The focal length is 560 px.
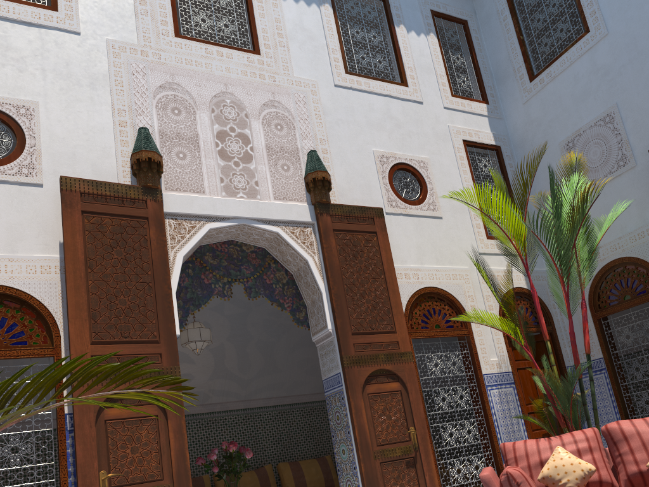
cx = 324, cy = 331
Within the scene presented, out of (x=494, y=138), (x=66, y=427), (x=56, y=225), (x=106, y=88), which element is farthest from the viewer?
(x=494, y=138)

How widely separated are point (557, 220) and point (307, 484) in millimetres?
3439

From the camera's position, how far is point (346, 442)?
369cm

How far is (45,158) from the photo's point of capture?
325 centimetres

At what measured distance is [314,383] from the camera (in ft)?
20.5

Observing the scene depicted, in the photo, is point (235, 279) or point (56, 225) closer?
point (56, 225)

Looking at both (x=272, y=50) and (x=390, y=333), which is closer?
(x=390, y=333)

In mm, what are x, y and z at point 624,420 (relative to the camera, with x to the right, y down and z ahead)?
(1683, 501, 3113)

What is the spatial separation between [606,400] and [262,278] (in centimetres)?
294

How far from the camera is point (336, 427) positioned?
3812 millimetres

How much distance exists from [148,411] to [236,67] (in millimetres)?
2594

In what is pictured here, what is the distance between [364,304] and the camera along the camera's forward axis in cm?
392

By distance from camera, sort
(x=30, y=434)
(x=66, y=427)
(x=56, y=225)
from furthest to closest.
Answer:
1. (x=30, y=434)
2. (x=56, y=225)
3. (x=66, y=427)

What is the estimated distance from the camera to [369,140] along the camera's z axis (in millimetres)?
4471

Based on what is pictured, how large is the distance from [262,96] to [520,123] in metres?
2.56

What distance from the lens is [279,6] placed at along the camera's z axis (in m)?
4.43

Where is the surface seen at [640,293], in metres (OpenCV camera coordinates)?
(2.43, -0.29, 4.27)

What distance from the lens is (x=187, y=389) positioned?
2486 millimetres

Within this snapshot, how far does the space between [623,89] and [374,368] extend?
2.96 metres

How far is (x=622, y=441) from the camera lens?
3037mm

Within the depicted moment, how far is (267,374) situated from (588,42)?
423cm

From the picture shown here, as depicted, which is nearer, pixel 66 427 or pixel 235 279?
pixel 66 427

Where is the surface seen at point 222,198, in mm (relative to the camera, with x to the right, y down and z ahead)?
(-679, -883, 3685)
